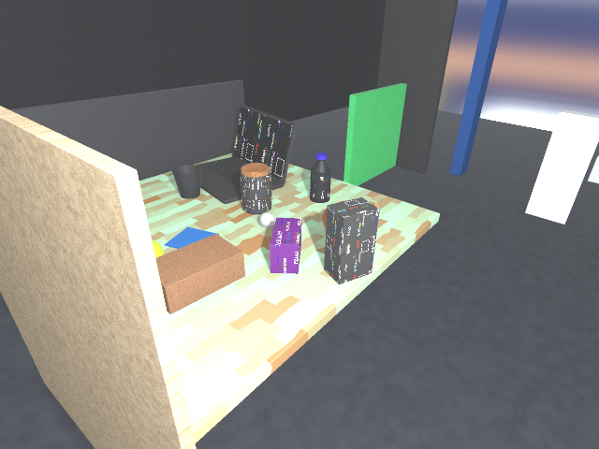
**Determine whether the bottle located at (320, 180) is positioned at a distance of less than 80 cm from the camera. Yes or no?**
No.

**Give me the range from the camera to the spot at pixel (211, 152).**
152.1 cm.

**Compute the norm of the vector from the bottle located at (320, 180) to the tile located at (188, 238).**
42.2 cm.

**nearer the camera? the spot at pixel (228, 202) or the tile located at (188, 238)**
The tile located at (188, 238).

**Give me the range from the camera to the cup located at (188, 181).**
117.8 cm.

